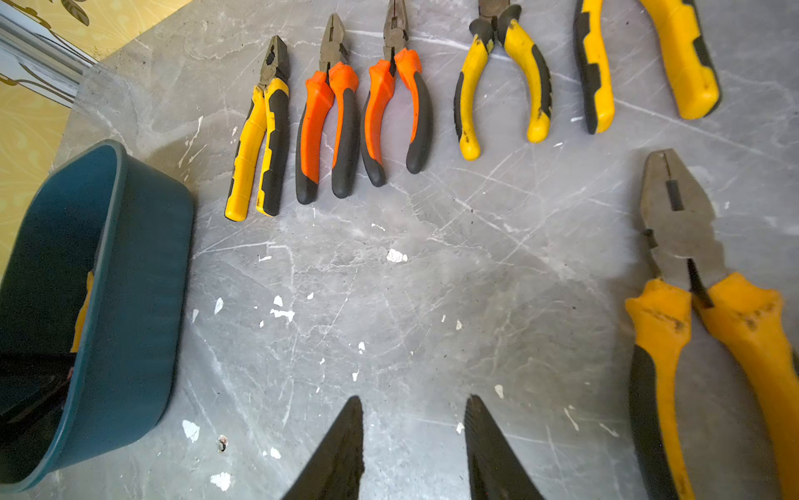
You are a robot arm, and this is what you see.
Along the approach axis only, how far from the fingertips to the yellow-and-black pliers located at column 267, row 117? Use centimetres. No need to be exact.
21

For alignment with the yellow-and-black pliers located at column 267, row 117, is a rightward move of the end effector required?
nope

Please state the horizontal and vertical adjustment that aligns the gripper's axis with the dark teal plastic storage box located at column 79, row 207. Use centimetres. No need to be exact. Count right and down as positive.
[-32, 0]

What's the camera's distance to the dark teal plastic storage box? Use centimetres. No need to be exact.
27

